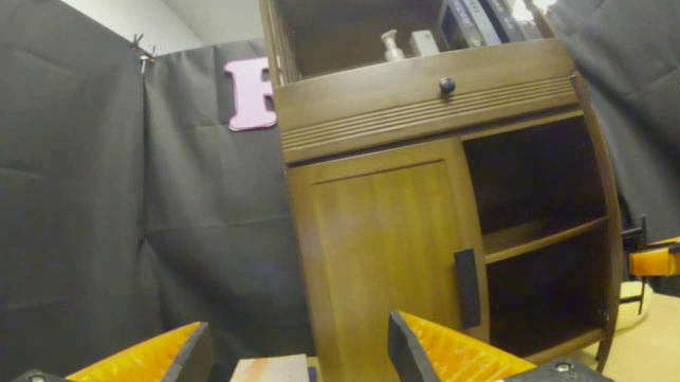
Determine whether the spot at pixel (526, 370) or the spot at pixel (476, 348) is closer to the camera. spot at pixel (526, 370)
How far away from the viewer does the spot at pixel (453, 371) sit (cm)? 9.0
Please tell me the depth of the spot at pixel (432, 374) as seen from the camera. (Unit: cm) 8.9
Let me know the depth of the spot at pixel (451, 365). (Unit: cm) 9.3
The spot at pixel (462, 345) closer than 20 cm to the lens? Yep
